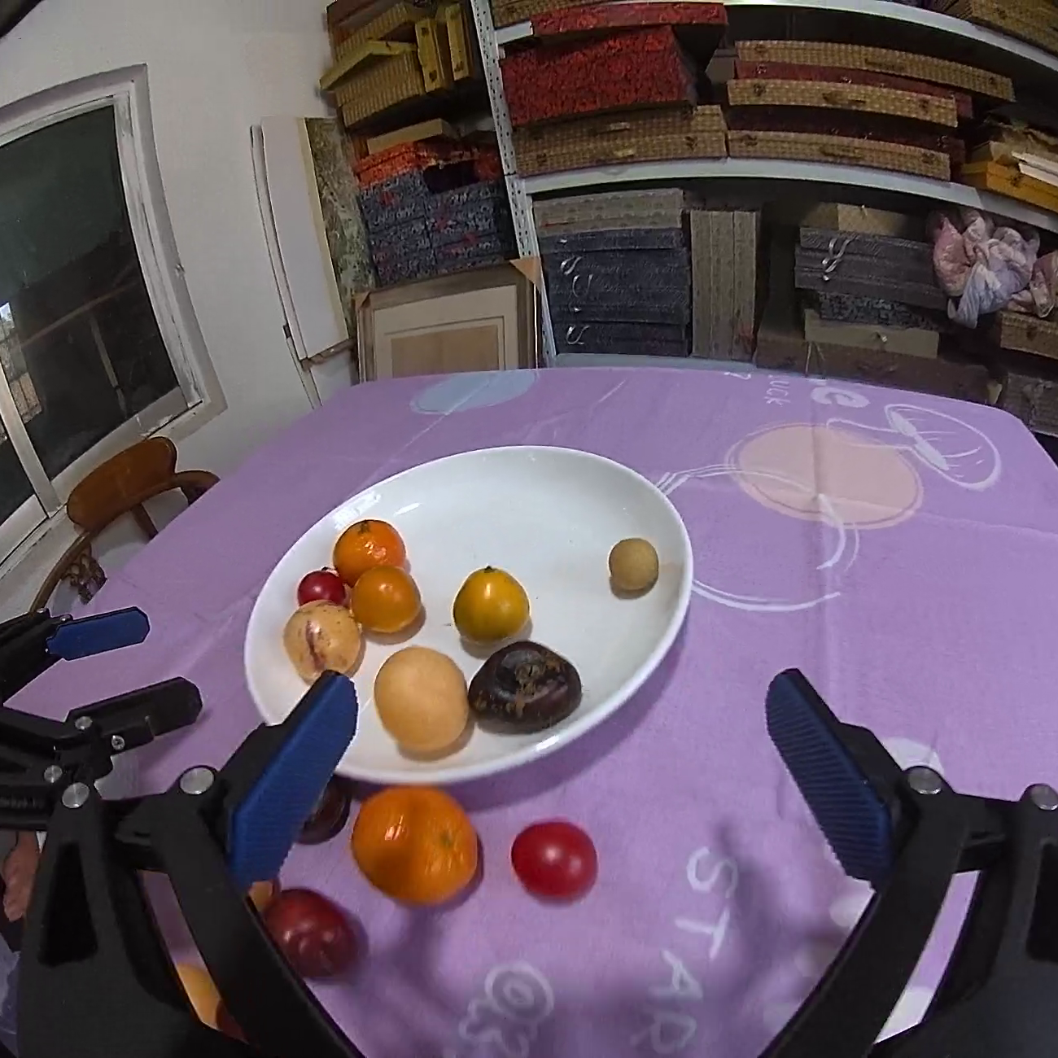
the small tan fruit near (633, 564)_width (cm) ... 3
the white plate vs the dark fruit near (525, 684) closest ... dark fruit
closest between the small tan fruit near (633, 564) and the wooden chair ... small tan fruit
